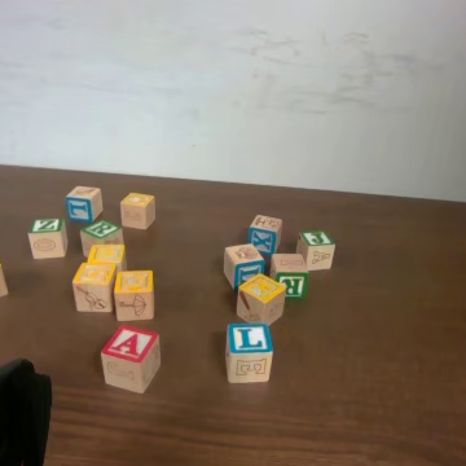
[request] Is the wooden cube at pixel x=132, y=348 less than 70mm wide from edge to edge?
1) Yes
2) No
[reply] 1) Yes
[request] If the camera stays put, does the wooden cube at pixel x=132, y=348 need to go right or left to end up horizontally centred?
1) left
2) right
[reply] 2) right
